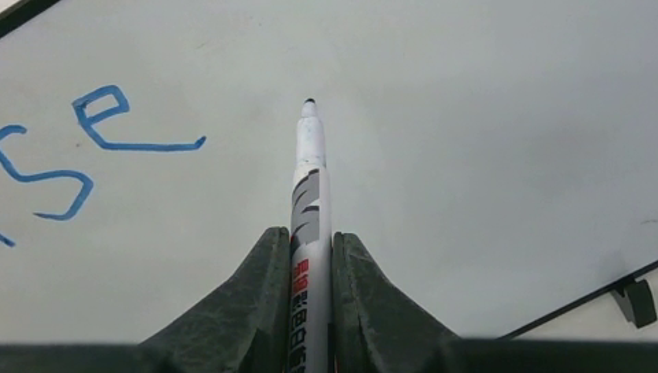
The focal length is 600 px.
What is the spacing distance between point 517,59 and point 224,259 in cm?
15.2

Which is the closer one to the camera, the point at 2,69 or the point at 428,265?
the point at 2,69

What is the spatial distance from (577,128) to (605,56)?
35mm

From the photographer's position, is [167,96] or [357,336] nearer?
[357,336]

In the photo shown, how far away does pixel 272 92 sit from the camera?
22.7cm

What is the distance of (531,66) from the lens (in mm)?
246

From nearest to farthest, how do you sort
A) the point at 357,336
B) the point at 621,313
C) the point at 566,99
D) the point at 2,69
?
the point at 357,336, the point at 2,69, the point at 566,99, the point at 621,313

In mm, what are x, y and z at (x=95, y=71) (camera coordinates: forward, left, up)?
(208, 83, 40)

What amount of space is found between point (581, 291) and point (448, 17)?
0.651 ft

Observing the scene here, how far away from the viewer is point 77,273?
0.254 m

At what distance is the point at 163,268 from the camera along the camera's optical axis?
0.860 ft

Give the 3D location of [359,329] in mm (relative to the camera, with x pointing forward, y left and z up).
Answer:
(84, -4, -20)

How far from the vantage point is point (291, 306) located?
112 mm

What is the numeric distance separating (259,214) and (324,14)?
90mm

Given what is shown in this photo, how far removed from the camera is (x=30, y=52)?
0.654 ft

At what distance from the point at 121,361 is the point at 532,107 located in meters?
0.250

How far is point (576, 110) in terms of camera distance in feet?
0.866

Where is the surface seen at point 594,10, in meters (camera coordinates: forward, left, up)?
(0.237, -0.107, 0.071)

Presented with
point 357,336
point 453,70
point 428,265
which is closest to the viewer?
point 357,336

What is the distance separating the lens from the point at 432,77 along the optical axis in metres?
0.239

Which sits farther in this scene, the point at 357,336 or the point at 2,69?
the point at 2,69

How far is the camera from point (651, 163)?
0.295m

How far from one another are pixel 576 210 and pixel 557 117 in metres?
0.062
